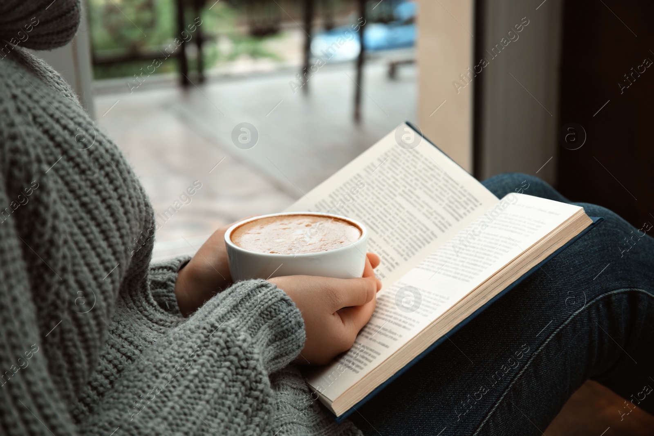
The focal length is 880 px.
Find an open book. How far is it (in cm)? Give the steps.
Pixel: (428, 254)
Edge pixels: (321, 401), (480, 184)
Apparent size = sqrt((480 - 321)^2 + (401 - 184)^2) = 269 px
True size ≈ 21.0 cm
Distance from the camera = focal length * true size / apparent size = 880 * 21.0 / 269 = 68.7 cm
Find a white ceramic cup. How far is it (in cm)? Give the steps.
Pixel: (298, 261)
Edge pixels: (227, 258), (365, 255)
Apparent size = sqrt((365 - 227)^2 + (258 - 255)^2) = 138 px
True size ≈ 9.7 cm
Distance from the camera = focal length * true size / apparent size = 880 * 9.7 / 138 = 61.9 cm
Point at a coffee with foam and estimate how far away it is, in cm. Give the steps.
Pixel: (295, 233)
Edge pixels: (231, 236), (361, 232)
Apparent size = sqrt((361 - 231)^2 + (236 - 232)^2) = 130 px
True size ≈ 9.8 cm
Distance from the camera = focal length * true size / apparent size = 880 * 9.8 / 130 = 66.3 cm
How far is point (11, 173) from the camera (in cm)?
47.9
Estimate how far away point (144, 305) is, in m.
0.621
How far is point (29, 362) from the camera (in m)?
0.473
